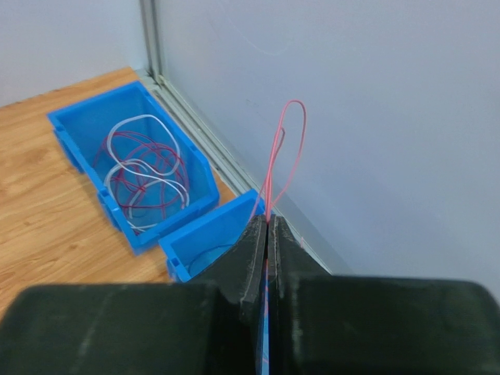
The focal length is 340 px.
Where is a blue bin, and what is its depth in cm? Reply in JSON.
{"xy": [84, 121], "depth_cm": 53.5}
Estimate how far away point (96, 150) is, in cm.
59.3
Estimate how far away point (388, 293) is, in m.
0.033
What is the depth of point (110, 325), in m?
0.032
